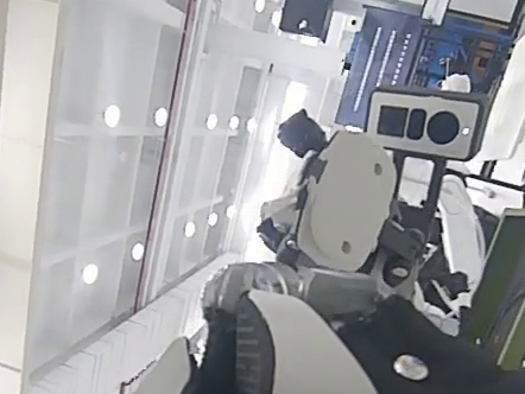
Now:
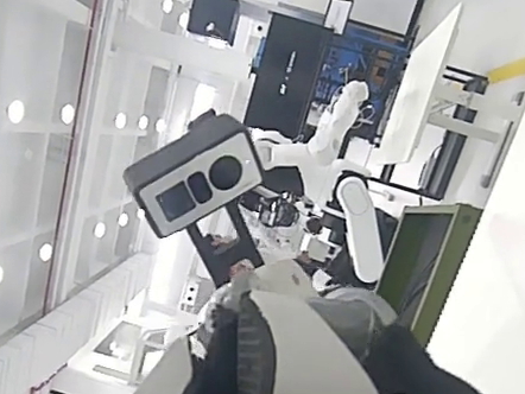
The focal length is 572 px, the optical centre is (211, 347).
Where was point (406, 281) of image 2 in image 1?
[506, 286]
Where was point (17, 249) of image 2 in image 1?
[111, 249]
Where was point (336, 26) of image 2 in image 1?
[435, 17]
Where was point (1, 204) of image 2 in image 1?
[97, 206]
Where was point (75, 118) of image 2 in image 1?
[168, 120]
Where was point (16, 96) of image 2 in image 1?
[112, 101]
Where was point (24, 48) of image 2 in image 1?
[120, 54]
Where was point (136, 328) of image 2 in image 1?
hidden
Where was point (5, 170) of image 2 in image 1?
[101, 172]
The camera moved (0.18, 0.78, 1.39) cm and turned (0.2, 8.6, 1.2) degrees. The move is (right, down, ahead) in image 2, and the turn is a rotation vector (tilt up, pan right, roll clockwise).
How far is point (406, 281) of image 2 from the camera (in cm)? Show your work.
Match in image 1: (506, 286)
Lens distortion: small
Without the rotation = (506, 286) rotated by (-0.2, -8.6, -1.2) degrees = (403, 287)
Parallax in y = 287 - 281 = 6 px, too small to triangulate
Depth: about 107.1 cm
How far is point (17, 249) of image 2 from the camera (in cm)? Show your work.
Match in image 1: (111, 249)
Lens distortion: small
Without the rotation = (111, 249) rotated by (-0.2, -8.6, -1.2) degrees = (17, 250)
Parallax in y = 250 - 249 = 1 px, too small to triangulate
Depth: about 526.3 cm
